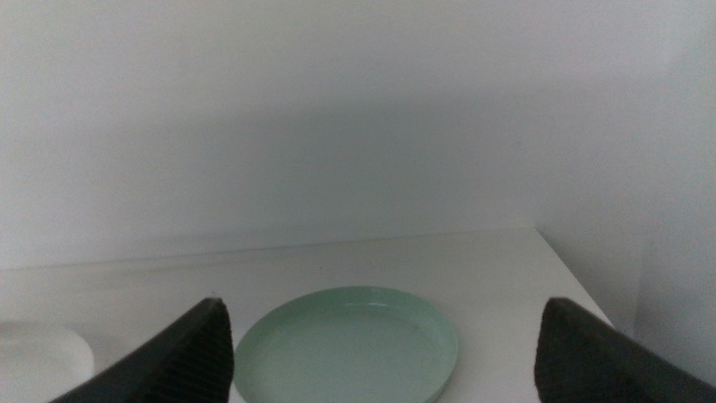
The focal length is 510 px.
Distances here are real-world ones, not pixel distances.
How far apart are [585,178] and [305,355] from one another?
420 mm

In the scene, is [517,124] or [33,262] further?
[33,262]

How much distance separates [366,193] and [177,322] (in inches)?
21.85

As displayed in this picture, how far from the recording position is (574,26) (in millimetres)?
579

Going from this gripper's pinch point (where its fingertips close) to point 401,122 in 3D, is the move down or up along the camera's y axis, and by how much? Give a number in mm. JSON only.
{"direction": "up", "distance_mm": 127}

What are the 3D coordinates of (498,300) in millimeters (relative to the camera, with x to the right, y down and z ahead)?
(141, 101, 512)

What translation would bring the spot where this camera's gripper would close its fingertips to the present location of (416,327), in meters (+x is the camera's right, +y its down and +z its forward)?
(0.048, 0.087, 0.355)

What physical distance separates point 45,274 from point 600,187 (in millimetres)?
713

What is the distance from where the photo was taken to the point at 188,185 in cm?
65.3

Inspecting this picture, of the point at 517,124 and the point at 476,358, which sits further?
the point at 517,124

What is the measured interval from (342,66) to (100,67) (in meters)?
0.287

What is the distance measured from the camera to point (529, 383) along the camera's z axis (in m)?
0.395

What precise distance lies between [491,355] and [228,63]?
42.9cm

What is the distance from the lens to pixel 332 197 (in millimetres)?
656

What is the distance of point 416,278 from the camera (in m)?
0.567

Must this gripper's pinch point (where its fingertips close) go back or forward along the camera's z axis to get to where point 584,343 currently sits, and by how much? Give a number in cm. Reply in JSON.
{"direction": "back", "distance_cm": 2.2}

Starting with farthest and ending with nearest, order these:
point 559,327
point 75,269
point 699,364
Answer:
1. point 75,269
2. point 699,364
3. point 559,327

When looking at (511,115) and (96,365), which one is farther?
(511,115)

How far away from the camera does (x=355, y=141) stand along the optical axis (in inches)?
24.77

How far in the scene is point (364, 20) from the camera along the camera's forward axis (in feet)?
1.897

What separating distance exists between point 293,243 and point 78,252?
29.1 cm

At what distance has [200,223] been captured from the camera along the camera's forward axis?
67.1cm

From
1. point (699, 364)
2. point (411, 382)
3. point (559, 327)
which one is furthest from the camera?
point (699, 364)

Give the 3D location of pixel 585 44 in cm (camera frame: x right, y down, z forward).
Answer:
(26.2, -18.0, 58.6)

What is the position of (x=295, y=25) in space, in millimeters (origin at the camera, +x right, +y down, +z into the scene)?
(-71, -200, 581)

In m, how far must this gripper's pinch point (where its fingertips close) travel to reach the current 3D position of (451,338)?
0.344

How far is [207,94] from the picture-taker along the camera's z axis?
611mm
